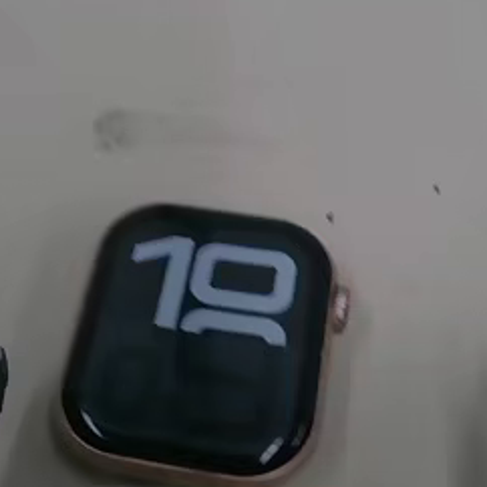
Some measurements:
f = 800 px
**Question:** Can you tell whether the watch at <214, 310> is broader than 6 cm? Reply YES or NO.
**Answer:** NO

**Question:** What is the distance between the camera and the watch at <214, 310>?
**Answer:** Roughly 11.5 cm

